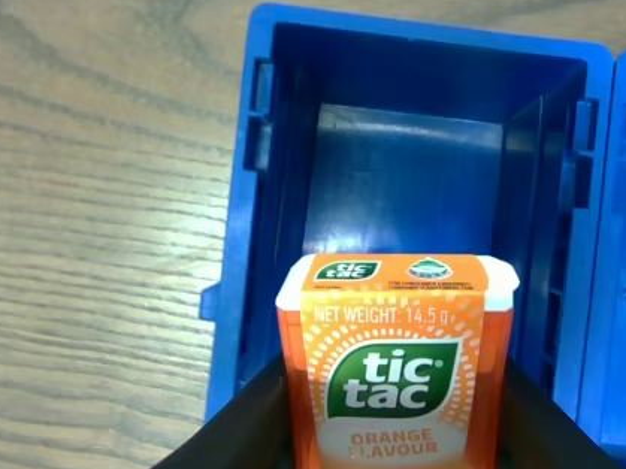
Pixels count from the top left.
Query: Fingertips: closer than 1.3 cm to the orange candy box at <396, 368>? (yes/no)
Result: No.
